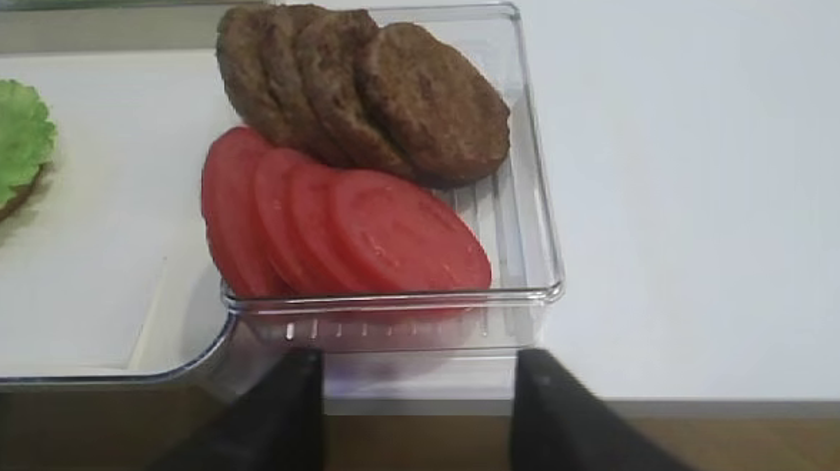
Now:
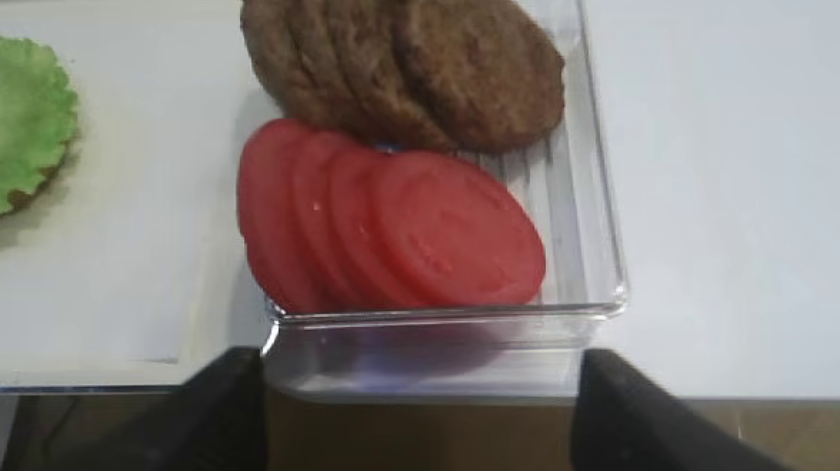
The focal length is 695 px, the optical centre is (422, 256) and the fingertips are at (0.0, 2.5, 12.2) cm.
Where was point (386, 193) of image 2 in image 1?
[342, 196]
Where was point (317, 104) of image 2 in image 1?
[282, 124]
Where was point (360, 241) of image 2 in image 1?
[317, 236]
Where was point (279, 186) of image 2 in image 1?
[242, 183]
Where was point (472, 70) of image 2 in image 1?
[425, 104]
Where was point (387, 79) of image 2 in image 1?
[348, 102]
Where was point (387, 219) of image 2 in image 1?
[343, 217]
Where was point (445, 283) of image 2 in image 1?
[395, 275]
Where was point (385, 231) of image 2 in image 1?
[340, 228]
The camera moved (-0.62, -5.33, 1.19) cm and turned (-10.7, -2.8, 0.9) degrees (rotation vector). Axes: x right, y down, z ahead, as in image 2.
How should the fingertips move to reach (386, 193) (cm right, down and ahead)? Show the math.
Match in image 1: (342, 196)
Lens distortion: small
Without the rotation = (342, 196) rotated by (10.7, 2.8, -0.9) degrees = (372, 63)
Disparity in y = 63 - 193 = -130 px
Pixels from centre = 63 - 256 = -193 px
Depth = (focal length * move down - pixels from centre * move ahead) / disparity = (695 * (-5.33) - (-193) * 1.19) / (-130) = (-3704.35 - (-229.67)) / (-130) = -3474.68 / (-130) = 26.7 cm
Right of the camera = (x - centre x) * depth / focal length = (386 - 422) * 26.7 / 695 = -1.4 cm
Down from the camera = (y - centre y) * depth / focal length = (193 - 256) * 26.7 / 695 = -2.4 cm
Offset = (right, down, depth) - fingertips = (-1.4, -2.4, 26.7) - (0.0, 2.5, 12.2) = (-1.4, -4.9, 14.5) cm
Between the fingers? no
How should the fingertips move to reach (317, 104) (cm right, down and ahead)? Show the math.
Match in image 1: (282, 124)
Lens distortion: small
Without the rotation = (282, 124) rotated by (10.7, 2.8, -0.9) degrees = (307, -13)
Disparity in y = -13 - 104 = -117 px
Pixels from centre = -13 - 256 = -269 px
Depth = (focal length * move down - pixels from centre * move ahead) / disparity = (695 * (-5.33) - (-269) * 1.19) / (-117) = (-3704.35 - (-320.11)) / (-117) = -3384.24 / (-117) = 28.9 cm
Right of the camera = (x - centre x) * depth / focal length = (317 - 422) * 28.9 / 695 = -4.4 cm
Down from the camera = (y - centre y) * depth / focal length = (104 - 256) * 28.9 / 695 = -6.3 cm
Offset = (right, down, depth) - fingertips = (-4.4, -6.3, 28.9) - (0.0, 2.5, 12.2) = (-4.4, -8.8, 16.7) cm
Between the fingers? no
